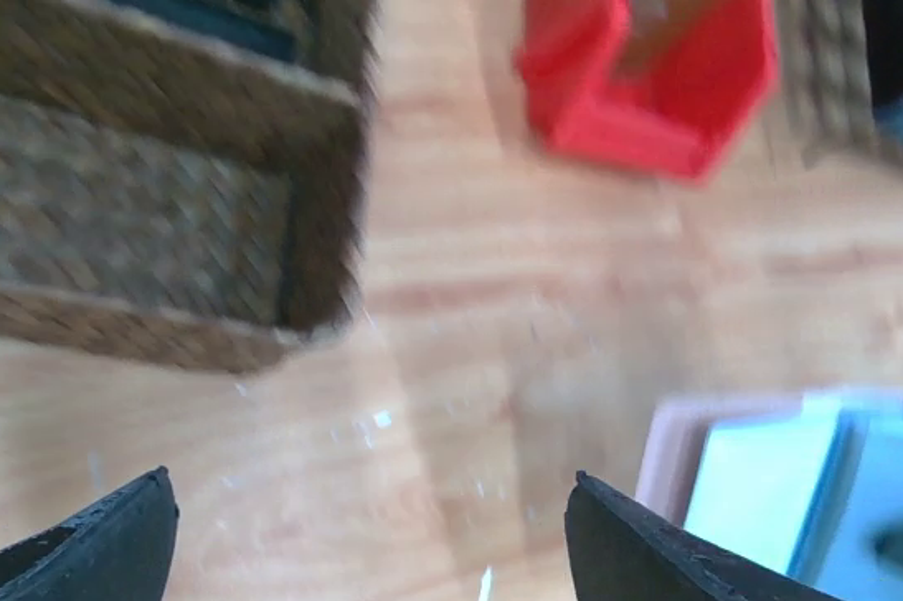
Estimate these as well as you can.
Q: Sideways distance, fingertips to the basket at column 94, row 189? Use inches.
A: Left 4.5 inches.
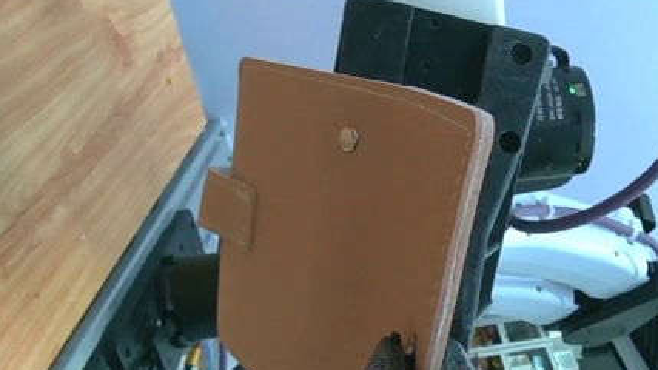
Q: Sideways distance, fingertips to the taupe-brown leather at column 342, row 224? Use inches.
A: Left 0.7 inches.
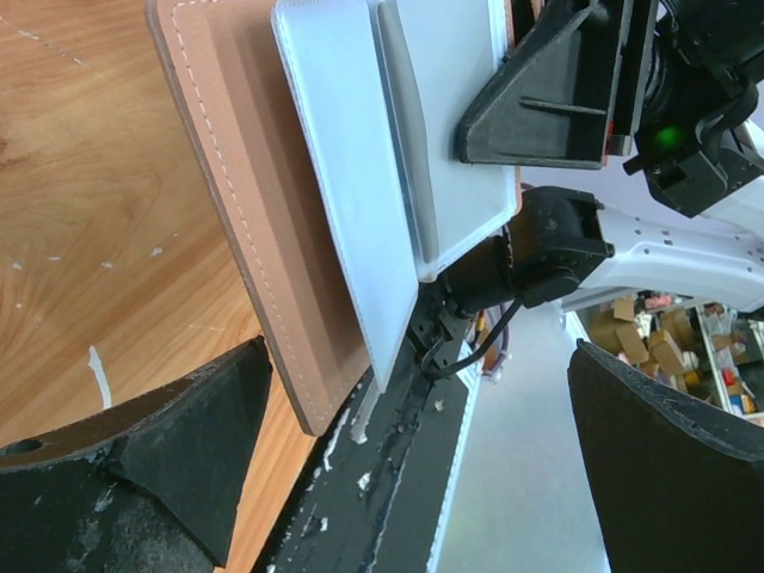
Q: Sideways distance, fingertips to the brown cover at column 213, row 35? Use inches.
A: Left 1.5 inches.
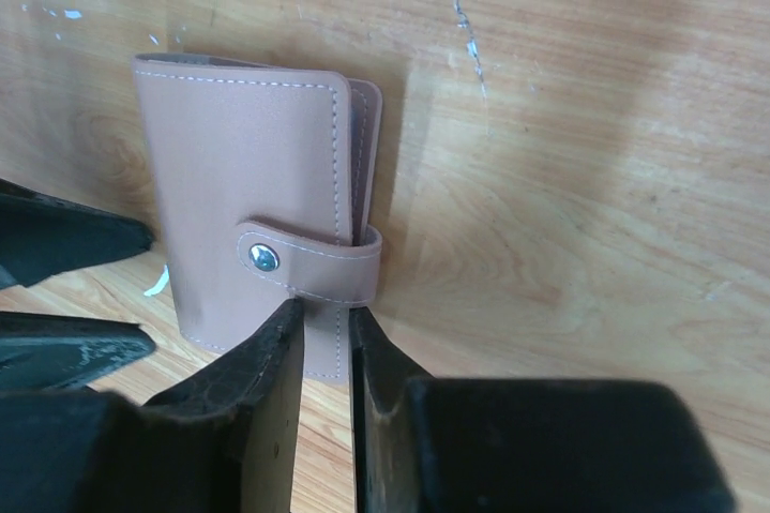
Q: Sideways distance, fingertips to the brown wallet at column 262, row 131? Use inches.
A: Left 0.6 inches.
